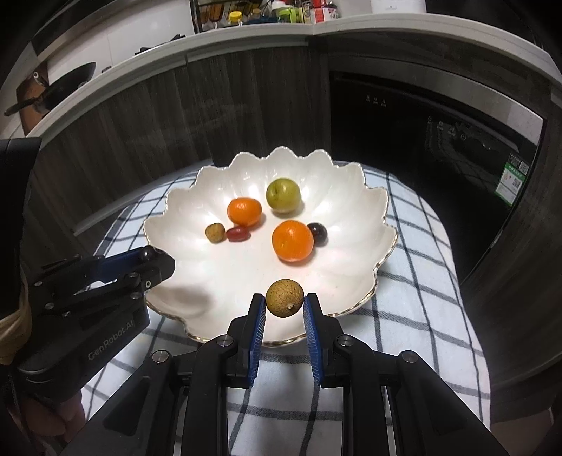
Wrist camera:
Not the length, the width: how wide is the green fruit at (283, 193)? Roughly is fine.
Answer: around 2 inches
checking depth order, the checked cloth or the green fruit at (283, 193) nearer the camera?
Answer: the checked cloth
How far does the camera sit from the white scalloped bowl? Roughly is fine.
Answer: around 9 inches
